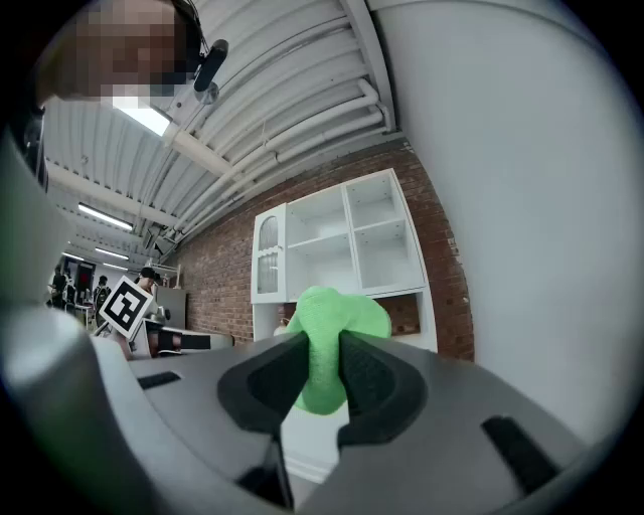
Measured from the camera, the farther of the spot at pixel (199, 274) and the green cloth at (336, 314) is the spot at pixel (199, 274).
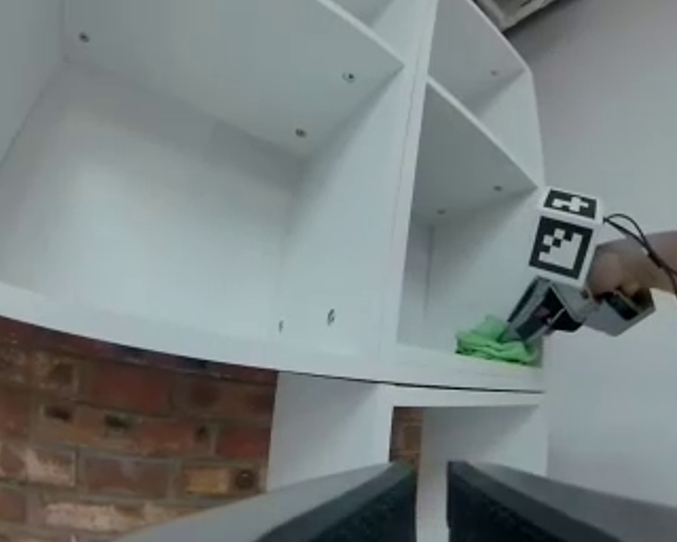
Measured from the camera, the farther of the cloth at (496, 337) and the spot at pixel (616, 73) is the spot at pixel (616, 73).
